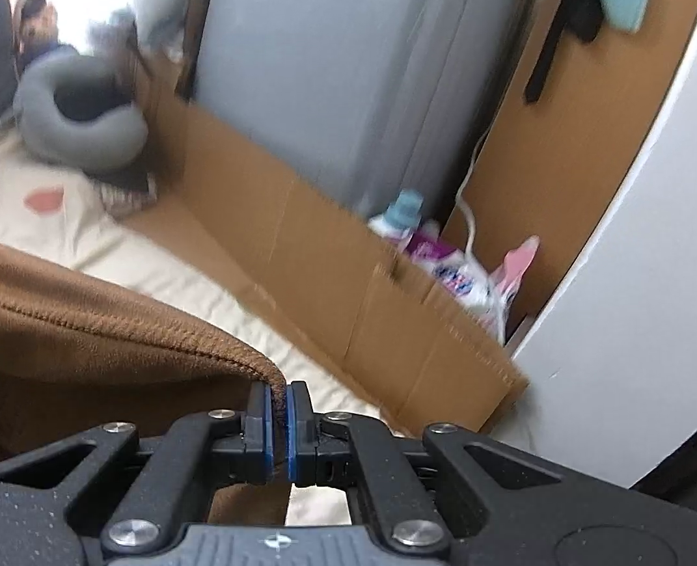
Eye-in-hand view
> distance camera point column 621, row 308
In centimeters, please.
About 46.0 centimetres.
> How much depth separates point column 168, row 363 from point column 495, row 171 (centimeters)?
About 66.9 centimetres.
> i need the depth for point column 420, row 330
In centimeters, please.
About 59.3 centimetres.
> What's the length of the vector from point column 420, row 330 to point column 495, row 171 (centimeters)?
About 37.7 centimetres.
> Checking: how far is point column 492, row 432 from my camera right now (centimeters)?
About 59.6 centimetres.
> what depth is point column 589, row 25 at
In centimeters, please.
About 60.3 centimetres.
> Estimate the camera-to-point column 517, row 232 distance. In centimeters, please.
About 82.9 centimetres.
